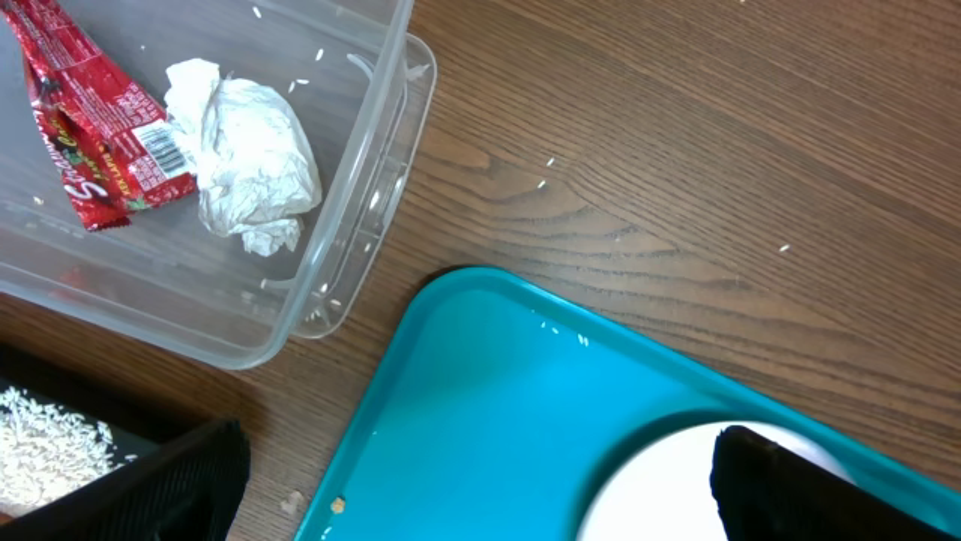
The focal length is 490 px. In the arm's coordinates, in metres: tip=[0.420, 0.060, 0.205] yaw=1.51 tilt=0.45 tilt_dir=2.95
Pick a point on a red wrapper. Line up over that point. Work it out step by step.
Red wrapper: pixel (101, 119)
Spot straight below the gripper: (459, 322)
Error right in the picture ≈ -0.180 m
Error up in the picture ≈ 0.105 m
Picture right, in the arm's axes = (cos(yaw), sin(yaw)) = (cos(1.51), sin(1.51)) = (0.061, 0.998)
Picture up, in the arm's axes = (-sin(yaw), cos(yaw)) = (-0.998, 0.061)
Move = error right · picture right + error up · picture up = -0.180 · (0.061, 0.998) + 0.105 · (-0.998, 0.061) = (-0.116, -0.173) m
Target = tip + move = (0.420, 0.060) + (-0.116, -0.173) = (0.304, -0.113) m
Length of the move = √((-0.116)² + (-0.173)²) = 0.208 m
Already lined up (within 0.02 m)? 0.208 ≥ 0.02, so no
